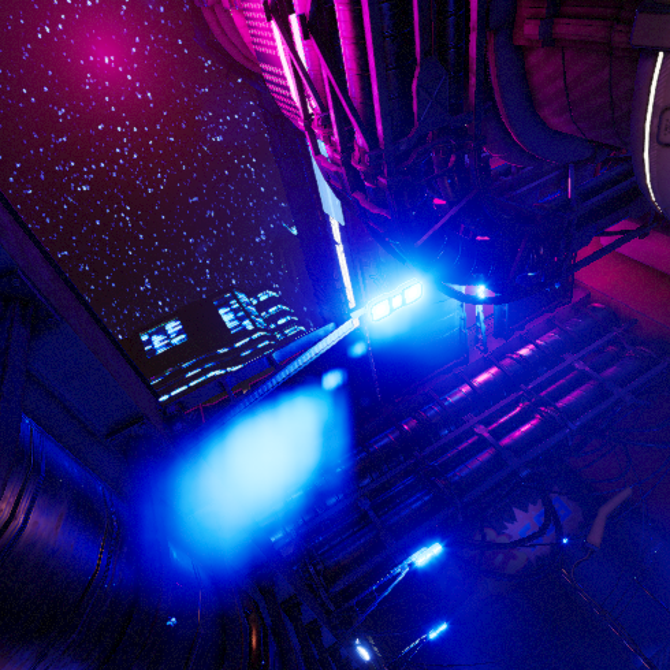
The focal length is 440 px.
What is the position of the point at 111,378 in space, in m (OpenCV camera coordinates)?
(-1.74, 0.35, 3.46)

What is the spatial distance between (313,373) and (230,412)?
10146 mm

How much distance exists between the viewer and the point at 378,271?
3960cm

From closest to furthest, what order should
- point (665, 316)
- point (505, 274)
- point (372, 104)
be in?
point (372, 104) → point (505, 274) → point (665, 316)

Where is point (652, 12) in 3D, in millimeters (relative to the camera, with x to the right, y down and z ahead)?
(4148, -4167, 5854)

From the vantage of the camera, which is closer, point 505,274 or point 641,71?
point 641,71

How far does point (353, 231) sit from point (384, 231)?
28961mm

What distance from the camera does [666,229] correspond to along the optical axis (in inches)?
692

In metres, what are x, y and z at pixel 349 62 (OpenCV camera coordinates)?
(0.29, -5.07, 8.52)

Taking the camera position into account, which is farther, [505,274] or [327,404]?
[327,404]

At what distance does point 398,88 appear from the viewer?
854 centimetres

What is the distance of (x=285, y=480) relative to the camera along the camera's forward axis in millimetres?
16145

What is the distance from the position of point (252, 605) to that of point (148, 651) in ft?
8.31

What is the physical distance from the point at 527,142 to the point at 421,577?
23593mm

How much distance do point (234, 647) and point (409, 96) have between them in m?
9.22

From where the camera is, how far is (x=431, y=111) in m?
8.59

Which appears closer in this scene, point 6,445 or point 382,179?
point 6,445

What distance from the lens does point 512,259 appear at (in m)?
13.1

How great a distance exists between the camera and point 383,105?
8.05 metres

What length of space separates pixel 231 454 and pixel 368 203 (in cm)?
942

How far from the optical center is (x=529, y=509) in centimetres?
2632

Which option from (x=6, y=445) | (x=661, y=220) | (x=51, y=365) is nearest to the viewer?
(x=6, y=445)

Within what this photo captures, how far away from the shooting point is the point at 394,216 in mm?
9469
